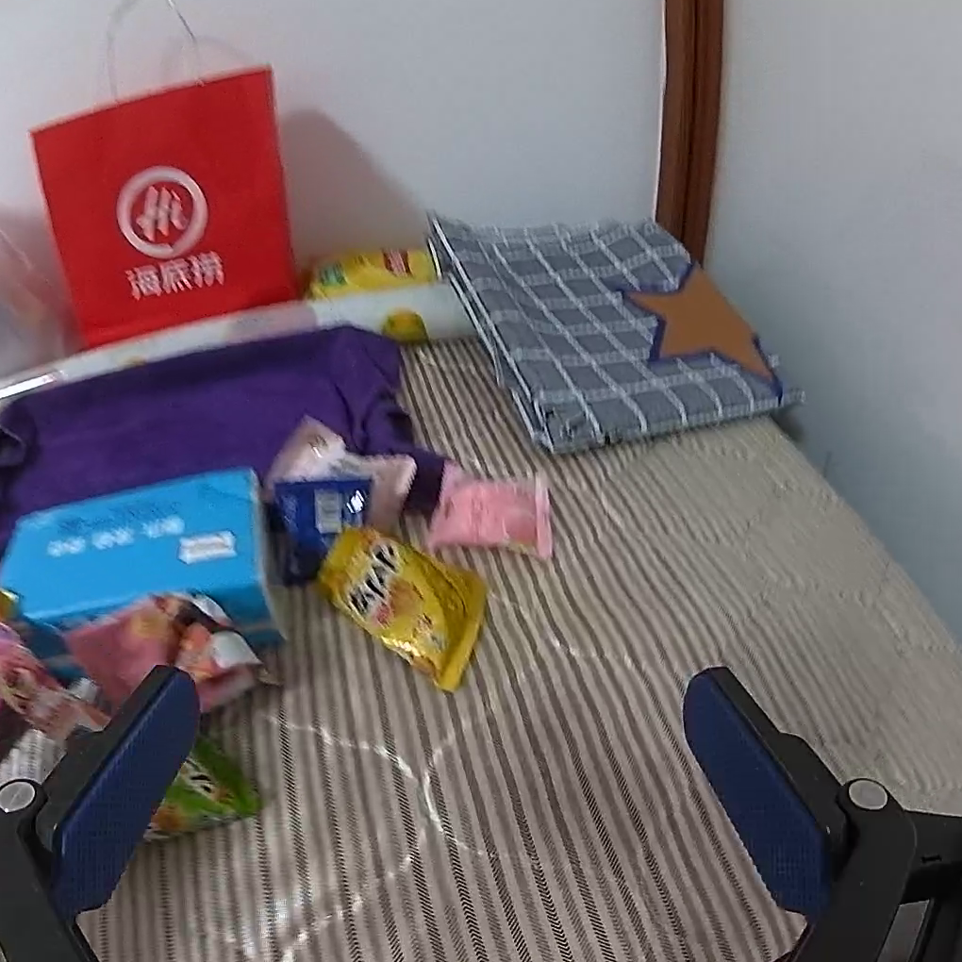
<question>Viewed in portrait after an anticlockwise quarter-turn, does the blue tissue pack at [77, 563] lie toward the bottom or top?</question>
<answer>bottom</answer>
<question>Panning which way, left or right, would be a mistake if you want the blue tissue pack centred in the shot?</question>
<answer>right</answer>
